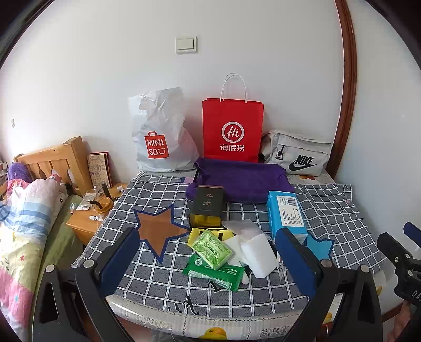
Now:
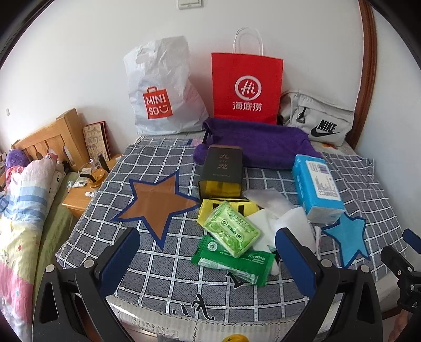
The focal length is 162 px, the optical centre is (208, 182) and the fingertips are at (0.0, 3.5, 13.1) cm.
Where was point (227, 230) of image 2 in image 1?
[207, 249]
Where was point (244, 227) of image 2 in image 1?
[219, 248]
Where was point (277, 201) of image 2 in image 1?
[249, 229]
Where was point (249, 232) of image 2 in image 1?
[223, 251]
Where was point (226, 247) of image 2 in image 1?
[208, 262]
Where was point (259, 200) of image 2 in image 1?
[234, 229]
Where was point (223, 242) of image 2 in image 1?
[206, 259]
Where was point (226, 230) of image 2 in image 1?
[207, 250]
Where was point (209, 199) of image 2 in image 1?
[196, 227]
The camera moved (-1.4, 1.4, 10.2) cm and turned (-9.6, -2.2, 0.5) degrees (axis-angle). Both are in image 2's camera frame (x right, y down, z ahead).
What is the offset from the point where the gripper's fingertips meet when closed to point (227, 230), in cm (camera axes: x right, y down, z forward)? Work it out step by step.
Same point in image 1: (207, 249)
Lens distortion: too large to triangulate
Depth ≈ 22.8 cm
Right of the camera ≈ 2.8 cm
Down from the camera ≈ 6.9 cm
From the fingertips = (right, down, depth) - fingertips = (2.8, 6.9, 22.8) - (0.0, 3.5, 13.1) = (2.8, 3.4, 9.7) cm
Between the fingers? no
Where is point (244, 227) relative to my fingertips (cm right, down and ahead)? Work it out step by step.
Same point in image 1: (219, 248)
Lens distortion: small
With the camera's turn undone = (219, 248) rotated by (9.6, 2.2, -0.5) degrees = (225, 218)
Parallax in x = 225 - 244 = -19 px
Pixels from centre = 225 - 208 = 17 px
Depth = (focal length * move right - pixels from centre * move ahead) / parallax = (162 * (-1.4) - 17 * 10.2) / (-19) = (-226.8 - 173.4) / (-19) = -400.2 / (-19) = 21.1 cm
Right of the camera ≈ 4.9 cm
Down from the camera ≈ 6.1 cm
From the fingertips = (right, down, depth) - fingertips = (4.9, 6.1, 21.1) - (0.0, 3.5, 13.1) = (4.9, 2.6, 8.0) cm
Between the fingers? no
